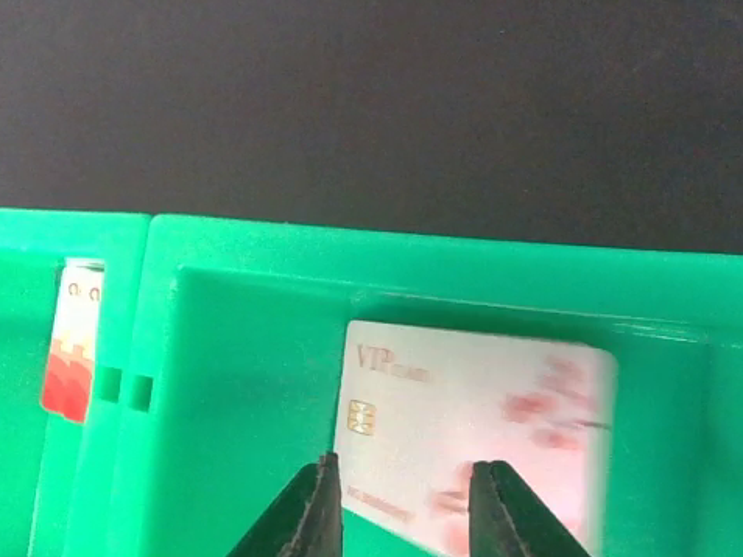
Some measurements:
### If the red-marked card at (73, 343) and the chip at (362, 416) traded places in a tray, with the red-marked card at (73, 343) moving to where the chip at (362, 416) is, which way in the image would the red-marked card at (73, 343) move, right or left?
Right

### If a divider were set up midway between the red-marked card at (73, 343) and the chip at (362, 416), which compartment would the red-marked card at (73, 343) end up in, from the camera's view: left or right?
Left

